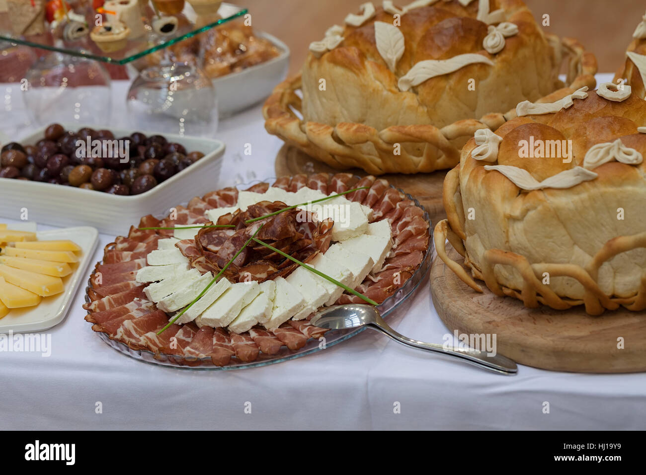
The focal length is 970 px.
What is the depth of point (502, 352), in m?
0.869
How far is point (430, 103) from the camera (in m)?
1.098
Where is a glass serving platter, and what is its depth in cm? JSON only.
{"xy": [310, 343], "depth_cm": 88.2}
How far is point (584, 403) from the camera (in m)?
0.843
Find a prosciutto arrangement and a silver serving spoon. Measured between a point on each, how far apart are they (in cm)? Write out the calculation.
Prosciutto arrangement: pixel (251, 264), depth ≈ 95.1 cm
Silver serving spoon: pixel (378, 323), depth ≈ 88.9 cm
Offset in the image plane ≈ 13.1 cm
Depth offset = 95.1 - 88.9 = 6.2 cm
Total distance = sqrt(offset in the image plane^2 + depth offset^2) = sqrt(13.1^2 + 6.2^2) = 14.5 cm
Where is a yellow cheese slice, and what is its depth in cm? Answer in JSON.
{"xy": [49, 245], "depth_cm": 105.0}
